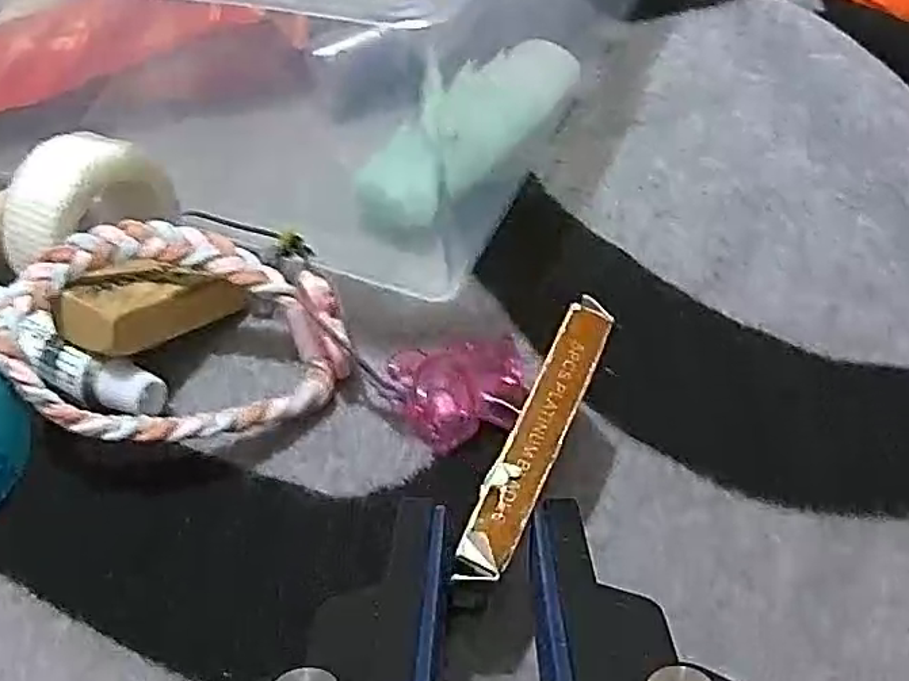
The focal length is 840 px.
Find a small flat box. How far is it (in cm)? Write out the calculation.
Pixel: (541, 420)
Endpoints: (463, 602), (594, 303)
Span in the image = sqrt((594 - 463)^2 + (602 - 303)^2) = 326 px
Actual span: about 5.8 cm
Distance from the camera = focal length * actual span / span in the image = 840 * 5.8 / 326 = 14.9 cm
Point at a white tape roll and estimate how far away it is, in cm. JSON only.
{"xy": [87, 196], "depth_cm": 16.2}
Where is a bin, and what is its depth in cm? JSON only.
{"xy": [222, 7], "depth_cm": 13.4}
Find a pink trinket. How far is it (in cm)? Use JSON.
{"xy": [453, 386], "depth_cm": 15.8}
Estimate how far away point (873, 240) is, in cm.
17.8
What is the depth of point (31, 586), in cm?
13.8
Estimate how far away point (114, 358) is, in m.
0.158
